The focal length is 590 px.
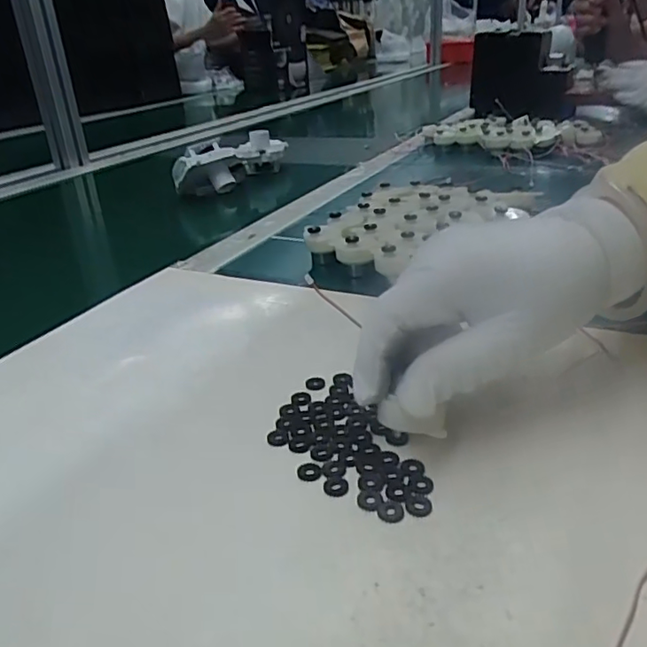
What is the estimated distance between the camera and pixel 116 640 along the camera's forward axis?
0.644 ft

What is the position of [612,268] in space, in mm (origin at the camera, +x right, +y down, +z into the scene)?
(134, -26, 271)

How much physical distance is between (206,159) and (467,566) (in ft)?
1.84

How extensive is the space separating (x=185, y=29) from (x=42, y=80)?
3.371 ft

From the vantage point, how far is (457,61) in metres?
2.14

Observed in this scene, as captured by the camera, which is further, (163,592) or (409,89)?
(409,89)

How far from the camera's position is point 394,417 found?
27.0 cm

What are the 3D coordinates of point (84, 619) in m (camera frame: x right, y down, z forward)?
(-0.083, 0.104, 0.205)

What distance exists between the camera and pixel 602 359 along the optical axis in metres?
0.32

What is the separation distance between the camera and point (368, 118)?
1.70 m

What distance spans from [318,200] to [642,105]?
631mm

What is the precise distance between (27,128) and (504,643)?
1345mm

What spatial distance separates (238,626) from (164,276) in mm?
323

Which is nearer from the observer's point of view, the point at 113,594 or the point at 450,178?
the point at 113,594

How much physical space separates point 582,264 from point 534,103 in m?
0.95

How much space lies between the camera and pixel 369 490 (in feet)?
0.81

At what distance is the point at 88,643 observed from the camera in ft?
0.64

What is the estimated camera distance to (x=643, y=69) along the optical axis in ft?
3.08

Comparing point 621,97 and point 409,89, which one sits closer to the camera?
point 621,97

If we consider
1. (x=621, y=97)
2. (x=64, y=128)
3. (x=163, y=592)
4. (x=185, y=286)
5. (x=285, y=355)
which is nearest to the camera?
(x=163, y=592)

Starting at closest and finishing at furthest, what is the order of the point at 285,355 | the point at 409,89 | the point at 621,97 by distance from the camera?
1. the point at 285,355
2. the point at 621,97
3. the point at 409,89

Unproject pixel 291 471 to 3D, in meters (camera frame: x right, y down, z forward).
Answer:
(-0.015, 0.067, 0.266)

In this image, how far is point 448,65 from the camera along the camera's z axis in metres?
2.14
